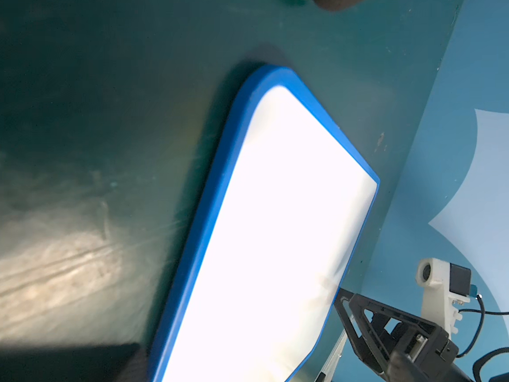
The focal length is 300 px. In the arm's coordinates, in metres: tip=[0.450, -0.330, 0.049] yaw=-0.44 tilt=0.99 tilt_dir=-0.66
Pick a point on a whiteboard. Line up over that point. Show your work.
Whiteboard: at (275, 249)
Where the gripper would land: (199, 298)
Gap right in the picture ≈ 0.050 m
Gap up in the picture ≈ -0.022 m (as if seen from straight overhead; perspective puts the point's pixel above the landing spot)
Picture right, in the arm's axes = (cos(yaw), sin(yaw)) = (cos(-0.44), sin(-0.44)) = (0.905, -0.426)
Picture up, in the arm's axes = (-sin(yaw), cos(yaw)) = (0.426, 0.905)
Move = gap right · picture right + gap up · picture up = 0.050 · (0.905, -0.426) + (-0.022) · (0.426, 0.905) = (0.036, -0.041) m
Target = tip + move = (0.450, -0.330) + (0.036, -0.041) = (0.486, -0.371) m
Distance to move = √(0.036² + (-0.041)²) = 0.055 m
Already lined up (within 0.02 m)? 0.055 ≥ 0.02, so no
